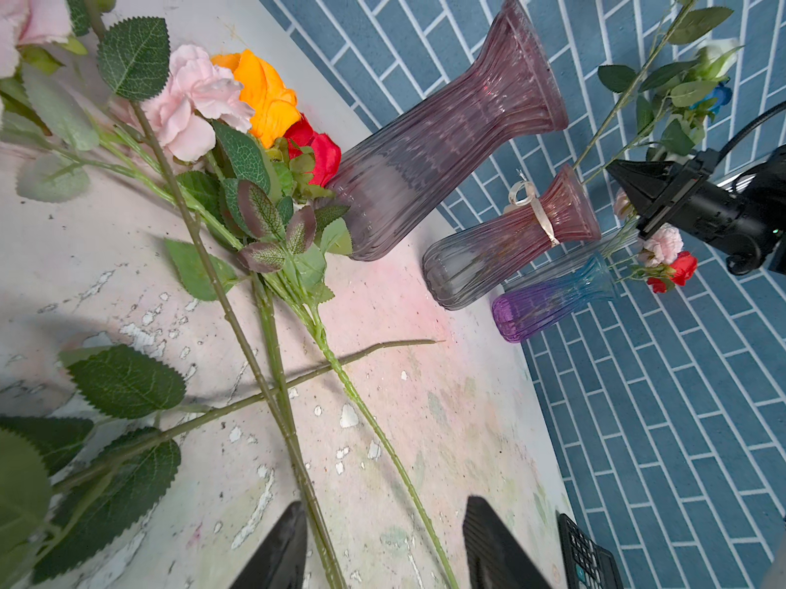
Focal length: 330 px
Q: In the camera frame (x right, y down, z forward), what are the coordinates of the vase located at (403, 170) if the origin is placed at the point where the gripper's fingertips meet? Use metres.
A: [0.016, -0.177, 0.200]
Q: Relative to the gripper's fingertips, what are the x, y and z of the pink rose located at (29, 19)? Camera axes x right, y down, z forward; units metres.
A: [-0.132, -0.157, 0.030]
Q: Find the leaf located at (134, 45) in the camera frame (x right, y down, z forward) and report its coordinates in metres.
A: [-0.126, -0.131, 0.167]
